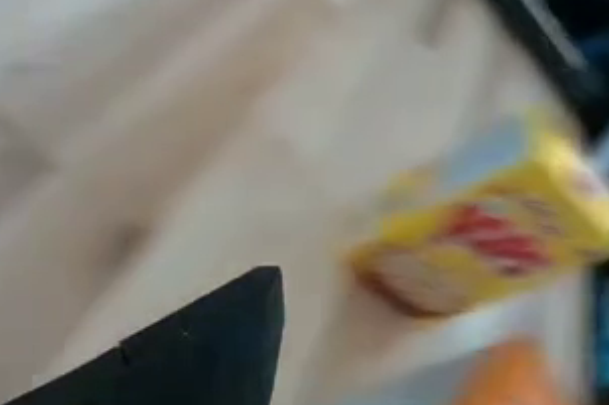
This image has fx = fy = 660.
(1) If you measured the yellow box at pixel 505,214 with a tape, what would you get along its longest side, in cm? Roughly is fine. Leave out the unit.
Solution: 13
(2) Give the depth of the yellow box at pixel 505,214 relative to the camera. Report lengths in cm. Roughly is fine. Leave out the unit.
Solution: 30
